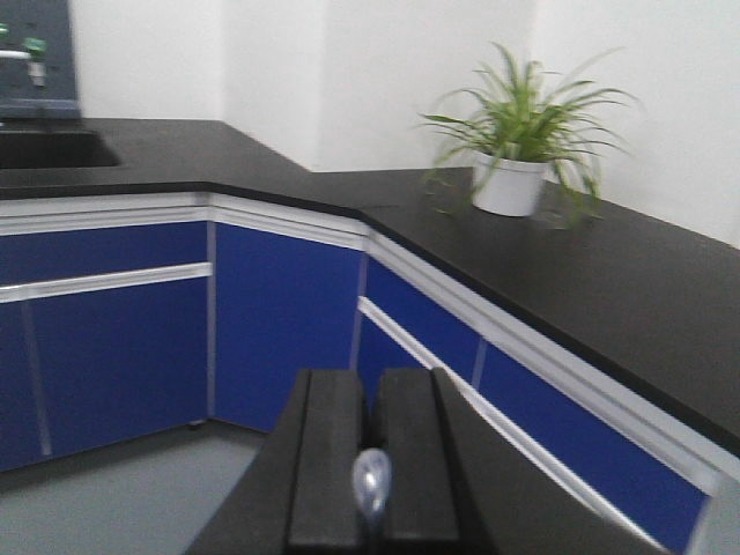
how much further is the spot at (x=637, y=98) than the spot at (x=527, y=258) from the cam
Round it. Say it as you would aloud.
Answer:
thirty-eight centimetres
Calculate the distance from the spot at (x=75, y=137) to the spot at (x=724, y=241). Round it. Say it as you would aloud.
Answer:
one hundred sixty-four centimetres
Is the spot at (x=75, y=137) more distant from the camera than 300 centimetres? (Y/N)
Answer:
N
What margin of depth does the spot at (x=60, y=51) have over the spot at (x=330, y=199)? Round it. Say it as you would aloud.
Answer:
thirty-eight centimetres
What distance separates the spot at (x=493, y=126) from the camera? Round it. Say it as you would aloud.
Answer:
one hundred thirty-four centimetres
